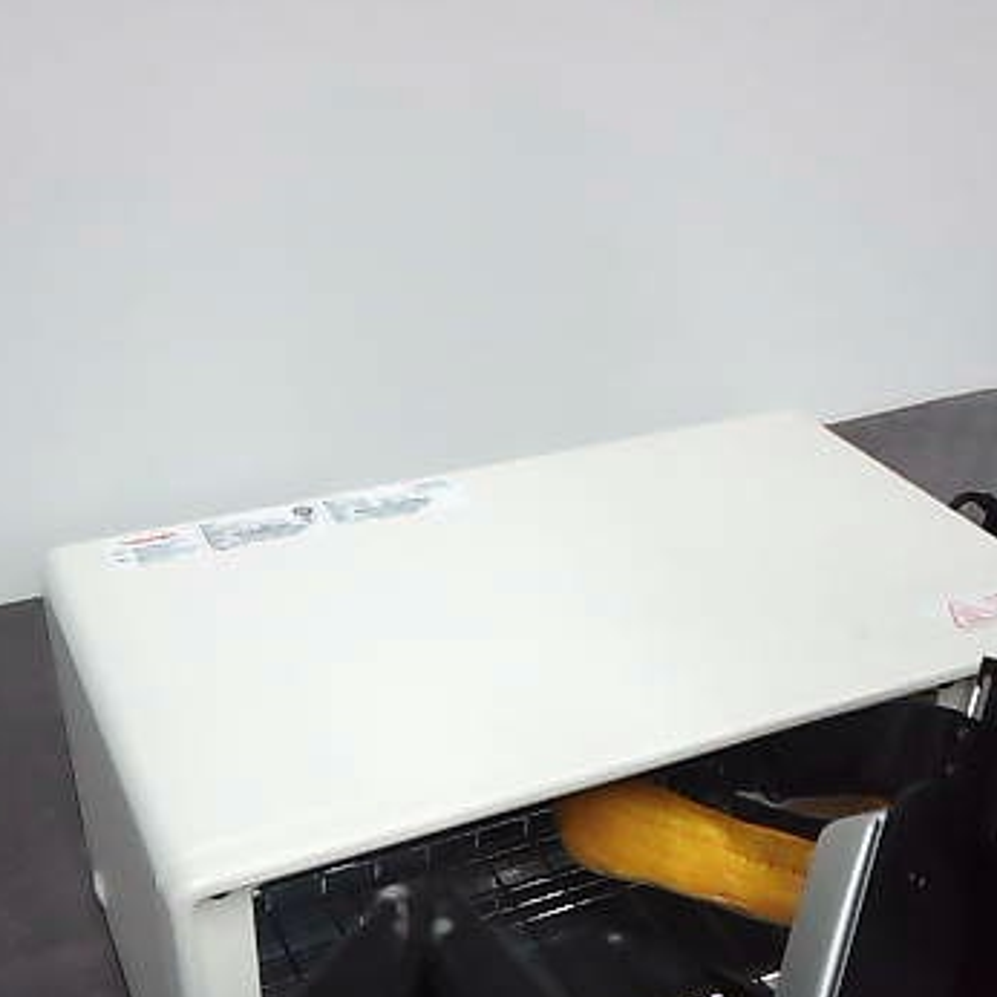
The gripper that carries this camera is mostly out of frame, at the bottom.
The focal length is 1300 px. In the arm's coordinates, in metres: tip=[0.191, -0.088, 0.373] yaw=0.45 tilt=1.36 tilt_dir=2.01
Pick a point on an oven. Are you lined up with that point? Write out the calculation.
Oven: pixel (574, 609)
Going straight down, the gripper lands: below the image
Error right in the image ≈ 0.057 m
Error up in the image ≈ 0.325 m
Image right, in the arm's axes = (cos(yaw), sin(yaw)) = (cos(0.45), sin(0.45)) = (0.900, 0.435)
Image up, in the arm's axes = (-sin(yaw), cos(yaw)) = (-0.435, 0.900)
Move = error right * image right + error up * image up = 0.057 * (0.900, 0.435) + 0.325 * (-0.435, 0.900) = (-0.090, 0.317) m
Goal = tip + move = (0.191, -0.088) + (-0.090, 0.317) = (0.101, 0.229) m
Length of the move = sqrt((-0.090)^2 + 0.317^2) = 0.330 m
Lined up (within 0.02 m)? 0.330 >= 0.02, so no
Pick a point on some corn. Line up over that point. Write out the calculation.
Corn: pixel (704, 845)
Going straight down, the gripper lands: below the image
Error right in the image ≈ 0.094 m
Error up in the image ≈ 0.240 m
Image right, in the arm's axes = (cos(yaw), sin(yaw)) = (cos(0.45), sin(0.45)) = (0.900, 0.435)
Image up, in the arm's axes = (-sin(yaw), cos(yaw)) = (-0.435, 0.900)
Move = error right * image right + error up * image up = 0.094 * (0.900, 0.435) + 0.240 * (-0.435, 0.900) = (-0.020, 0.257) m
Goal = tip + move = (0.191, -0.088) + (-0.020, 0.257) = (0.171, 0.169) m
Length of the move = sqrt((-0.020)^2 + 0.257^2) = 0.258 m
Lined up before the move (within 0.02 m)? 0.258 >= 0.02, so no
